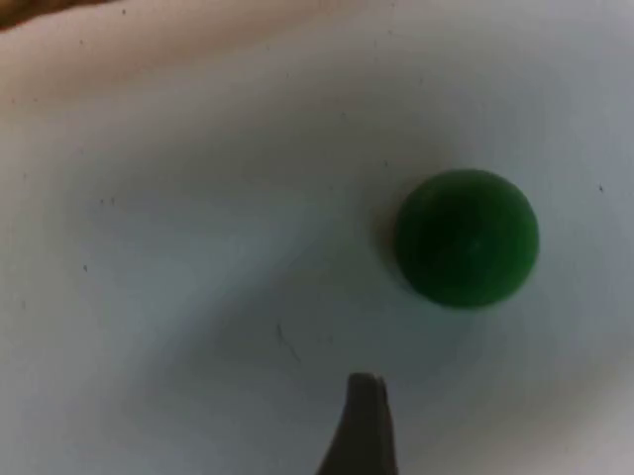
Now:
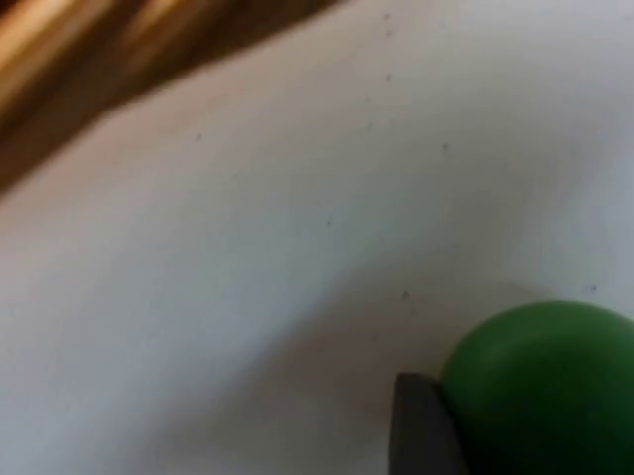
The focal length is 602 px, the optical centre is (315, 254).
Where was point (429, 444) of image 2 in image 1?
on the gripper
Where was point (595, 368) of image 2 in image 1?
[489, 181]
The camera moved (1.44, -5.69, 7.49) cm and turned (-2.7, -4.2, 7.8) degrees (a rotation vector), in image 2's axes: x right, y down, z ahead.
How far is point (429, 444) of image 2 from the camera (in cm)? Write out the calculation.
Same point in image 1: it moves with the camera, so can't triangulate
Depth by eye ≈ 9.0 cm
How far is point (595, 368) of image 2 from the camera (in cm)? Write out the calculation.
Same point in image 1: (489, 181)
Lens distortion: small
Corrected for the turn = (489, 181) rotated by (2.7, 4.2, -7.8) degrees = (525, 123)
Parallax in y = 123 - 368 = -245 px
Pixels from centre = 123 - 254 = -131 px
Depth = (focal length * move down - pixels from centre * move ahead) / parallax = (602 * (-5.69) - (-131) * 7.49) / (-245) = (-3425.38 - (-981.19)) / (-245) = -2444.19 / (-245) = 10.0 cm
